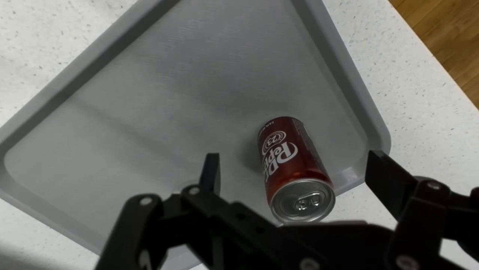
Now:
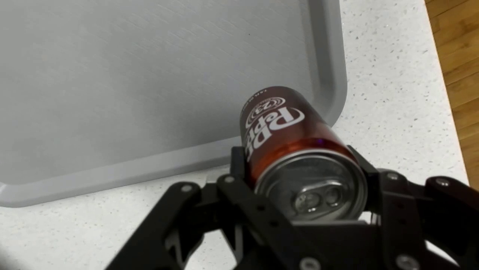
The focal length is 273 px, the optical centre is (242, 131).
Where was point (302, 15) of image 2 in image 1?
[339, 97]
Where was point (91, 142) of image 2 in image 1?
hidden
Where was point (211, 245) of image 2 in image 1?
hidden
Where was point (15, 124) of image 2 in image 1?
hidden
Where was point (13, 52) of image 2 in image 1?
[147, 187]
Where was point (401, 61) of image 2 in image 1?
[426, 97]
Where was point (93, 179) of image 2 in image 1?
hidden
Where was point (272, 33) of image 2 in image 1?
[320, 115]
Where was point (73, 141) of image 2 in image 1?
hidden
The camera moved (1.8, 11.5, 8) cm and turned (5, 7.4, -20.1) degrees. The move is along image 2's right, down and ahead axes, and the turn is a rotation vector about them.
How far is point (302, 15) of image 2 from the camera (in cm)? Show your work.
Same point in image 1: (339, 97)
Lens distortion: small
Corrected for the turn = (339, 97) rotated by (-5, -7.4, 20.1) degrees = (303, 149)
Parallax in y = 149 - 15 = 134 px
Pixels from centre = 149 - 131 = 18 px
Depth = (focal length * move down - pixels from centre * move ahead) / parallax = (273 * 11.5 - 18 * 8) / 134 = (3139.5 - 144) / 134 = 2995.5 / 134 = 22.4 cm
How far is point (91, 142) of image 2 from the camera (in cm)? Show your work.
Same point in image 1: hidden, so can't triangulate
Depth by eye ~ 28.1 cm
